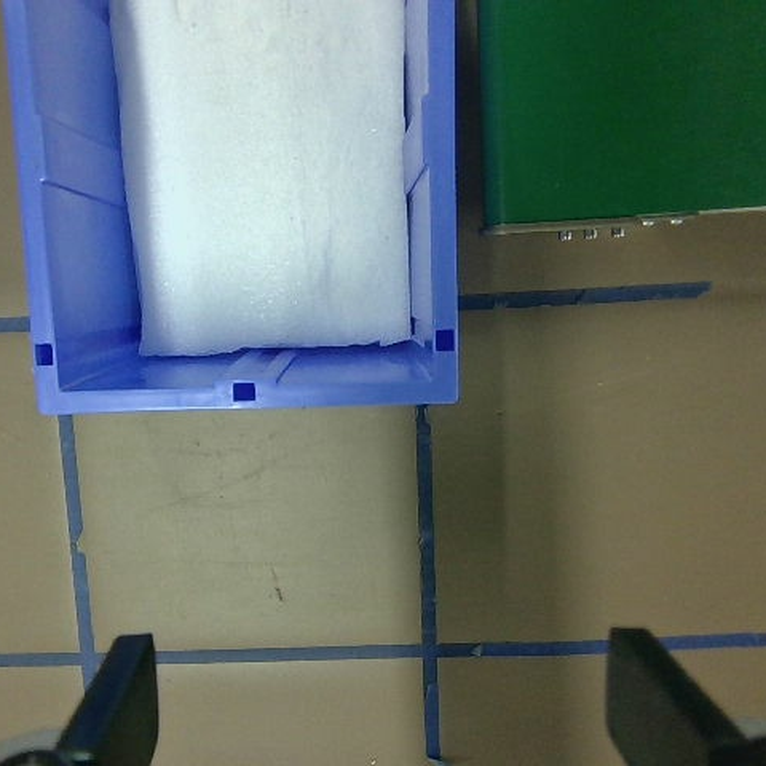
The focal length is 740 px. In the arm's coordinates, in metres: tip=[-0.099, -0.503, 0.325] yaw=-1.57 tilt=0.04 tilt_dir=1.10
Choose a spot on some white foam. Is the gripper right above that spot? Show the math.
White foam: pixel (262, 104)
Spot straight below the gripper: (359, 425)
Error right in the image ≈ -0.054 m
Error up in the image ≈ 0.196 m
Image right, in the arm's axes = (cos(yaw), sin(yaw)) = (cos(-1.57), sin(-1.57)) = (0.001, -1.000)
Image up, in the arm's axes = (-sin(yaw), cos(yaw)) = (1.000, 0.001)
Move = error right × image right + error up × image up = -0.054 × (0.001, -1.000) + 0.196 × (1.000, 0.001) = (0.196, 0.054) m
New position = tip + move = (-0.099, -0.503) + (0.196, 0.054) = (0.097, -0.449) m
Distance to move = √(0.196² + 0.054²) = 0.203 m
Lined up (within 0.02 m)? 0.203 ≥ 0.02, so no
